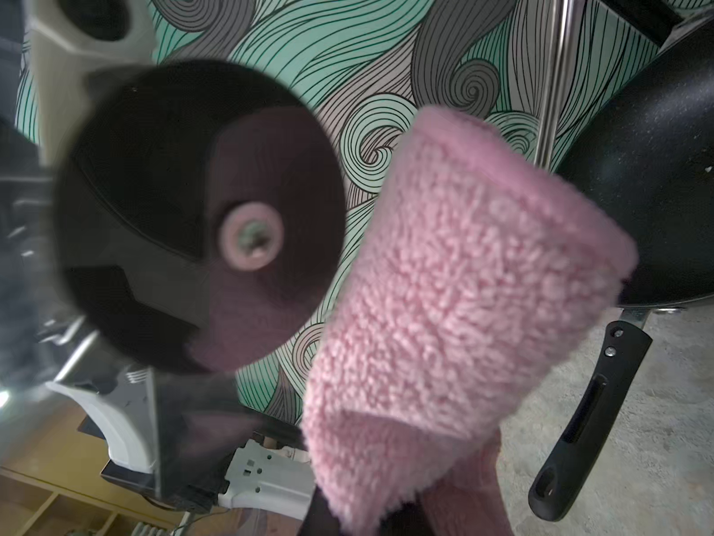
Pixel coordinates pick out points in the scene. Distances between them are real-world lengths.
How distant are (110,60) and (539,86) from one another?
0.627 metres

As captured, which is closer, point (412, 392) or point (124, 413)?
point (412, 392)

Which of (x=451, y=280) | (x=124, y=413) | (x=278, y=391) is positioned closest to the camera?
(x=451, y=280)

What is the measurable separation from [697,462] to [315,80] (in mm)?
650

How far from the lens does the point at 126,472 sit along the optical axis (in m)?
0.322

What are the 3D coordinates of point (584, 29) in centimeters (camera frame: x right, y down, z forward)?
(39.6, -38.7, 51.4)

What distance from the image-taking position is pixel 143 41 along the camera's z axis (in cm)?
11.6

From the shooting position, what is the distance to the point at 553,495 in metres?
0.229

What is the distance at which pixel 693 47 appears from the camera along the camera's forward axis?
332 mm

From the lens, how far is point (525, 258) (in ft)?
0.161

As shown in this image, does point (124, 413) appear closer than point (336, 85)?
Yes

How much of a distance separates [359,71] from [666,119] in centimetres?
43.9

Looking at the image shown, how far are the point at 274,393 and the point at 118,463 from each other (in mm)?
440

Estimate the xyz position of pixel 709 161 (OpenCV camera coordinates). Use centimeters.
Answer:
(39.8, -11.2, 33.2)

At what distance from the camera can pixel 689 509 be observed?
0.809 ft

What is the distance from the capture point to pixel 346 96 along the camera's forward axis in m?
0.537

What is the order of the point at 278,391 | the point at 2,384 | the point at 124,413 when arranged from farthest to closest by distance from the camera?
the point at 278,391 > the point at 124,413 > the point at 2,384

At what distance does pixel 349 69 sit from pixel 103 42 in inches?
19.22

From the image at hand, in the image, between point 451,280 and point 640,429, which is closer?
point 451,280

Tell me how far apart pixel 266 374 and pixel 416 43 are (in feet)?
2.324

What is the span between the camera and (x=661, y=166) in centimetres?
37.2

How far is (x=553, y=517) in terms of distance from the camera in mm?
224

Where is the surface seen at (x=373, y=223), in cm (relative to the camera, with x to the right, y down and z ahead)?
(0.4, -0.9, 6.3)
